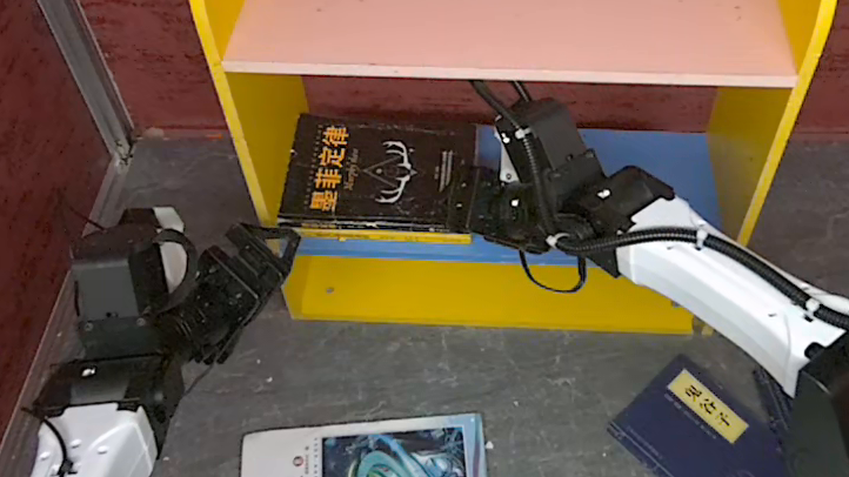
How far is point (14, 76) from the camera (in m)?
1.015
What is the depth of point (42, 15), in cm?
108.5
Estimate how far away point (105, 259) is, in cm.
61.6
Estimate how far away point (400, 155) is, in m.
0.982
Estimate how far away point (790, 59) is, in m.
0.739
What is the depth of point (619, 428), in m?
0.945
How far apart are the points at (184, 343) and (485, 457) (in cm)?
37.3
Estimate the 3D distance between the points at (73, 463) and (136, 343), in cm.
12.5
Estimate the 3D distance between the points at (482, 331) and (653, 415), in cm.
22.2
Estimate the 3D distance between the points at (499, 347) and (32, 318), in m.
0.578
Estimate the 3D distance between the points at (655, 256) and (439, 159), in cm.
39.1
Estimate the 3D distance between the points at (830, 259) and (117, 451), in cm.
90.5
